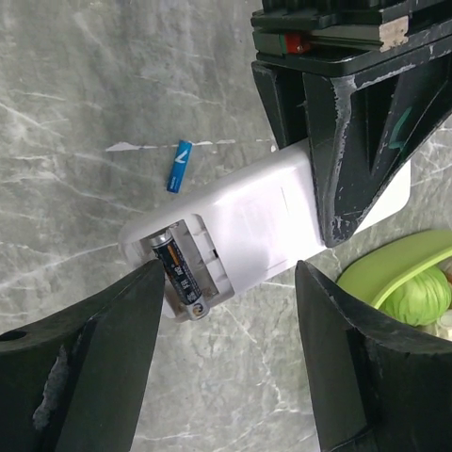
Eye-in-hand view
Relative to the gripper, the blue battery is on the left.
The forward distance from the fingertips along the tool axis to the blue battery is 6.0 inches.
